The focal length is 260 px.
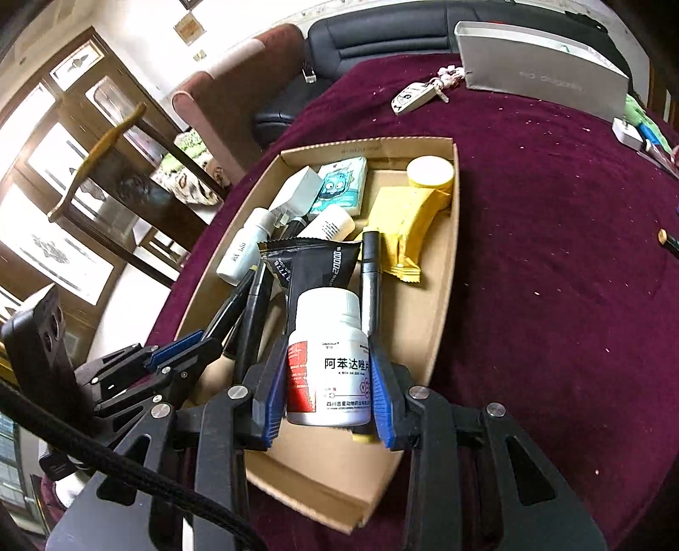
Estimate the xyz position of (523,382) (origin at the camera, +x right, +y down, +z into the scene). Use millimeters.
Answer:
(127, 67, 123)

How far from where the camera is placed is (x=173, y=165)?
1738 millimetres

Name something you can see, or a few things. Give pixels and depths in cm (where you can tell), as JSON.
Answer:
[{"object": "open cardboard box", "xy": [444, 271]}, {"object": "long silver box", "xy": [548, 80]}, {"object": "key fob", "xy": [414, 97], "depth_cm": 28.6}, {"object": "black pouch", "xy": [314, 267], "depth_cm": 17.0}, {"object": "white pill bottle", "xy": [327, 360], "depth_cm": 9.3}]

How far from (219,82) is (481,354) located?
1366mm

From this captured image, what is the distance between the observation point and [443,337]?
162 mm

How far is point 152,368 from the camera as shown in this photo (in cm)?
15.9

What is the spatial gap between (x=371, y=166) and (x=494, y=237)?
14.4 cm

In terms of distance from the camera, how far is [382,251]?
0.180 m

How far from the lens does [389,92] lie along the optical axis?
339 millimetres

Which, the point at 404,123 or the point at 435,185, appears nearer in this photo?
the point at 435,185

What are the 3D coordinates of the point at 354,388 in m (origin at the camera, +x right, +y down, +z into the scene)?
(0.011, 0.041, 0.091)

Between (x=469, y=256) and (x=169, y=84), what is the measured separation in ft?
10.365

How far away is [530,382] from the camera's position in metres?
0.121

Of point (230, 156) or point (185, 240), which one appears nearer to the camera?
point (185, 240)

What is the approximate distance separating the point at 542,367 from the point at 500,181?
0.170m

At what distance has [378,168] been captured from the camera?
9.98 inches

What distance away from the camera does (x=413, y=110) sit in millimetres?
294

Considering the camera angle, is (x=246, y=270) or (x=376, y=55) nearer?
(x=246, y=270)
